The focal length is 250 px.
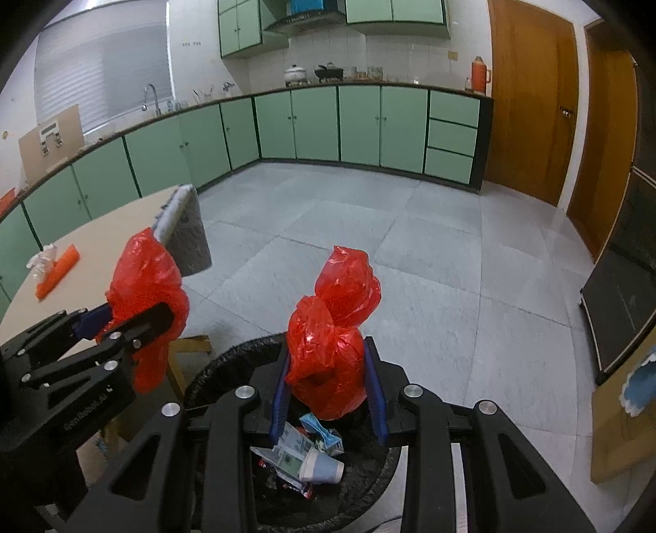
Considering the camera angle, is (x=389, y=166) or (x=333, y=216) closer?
(x=333, y=216)

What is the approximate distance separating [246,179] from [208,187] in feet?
1.19

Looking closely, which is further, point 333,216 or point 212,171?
point 212,171

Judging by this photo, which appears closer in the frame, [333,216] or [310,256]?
[310,256]

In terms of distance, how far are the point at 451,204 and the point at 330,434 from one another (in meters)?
1.53

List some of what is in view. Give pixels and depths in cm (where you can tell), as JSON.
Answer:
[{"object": "paper cup", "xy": [321, 469], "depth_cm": 37.7}, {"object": "black liner", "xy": [213, 369], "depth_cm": 37.4}, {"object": "orange strip", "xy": [58, 277]}]

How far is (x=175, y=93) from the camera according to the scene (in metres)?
1.60

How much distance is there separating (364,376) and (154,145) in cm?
206.2

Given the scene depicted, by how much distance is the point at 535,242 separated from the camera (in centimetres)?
114.2

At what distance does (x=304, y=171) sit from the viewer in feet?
6.65

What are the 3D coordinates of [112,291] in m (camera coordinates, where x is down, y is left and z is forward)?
(0.007, 0.129, 0.108)

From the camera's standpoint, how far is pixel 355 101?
1.60 metres

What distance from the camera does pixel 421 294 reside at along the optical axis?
90.1 cm

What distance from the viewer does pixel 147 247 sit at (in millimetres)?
121

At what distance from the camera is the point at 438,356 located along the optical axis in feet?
2.29

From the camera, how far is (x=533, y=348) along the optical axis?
2.160ft

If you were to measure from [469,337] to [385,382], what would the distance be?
0.81 metres

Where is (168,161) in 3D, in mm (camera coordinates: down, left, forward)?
(-915, 1236, 1493)
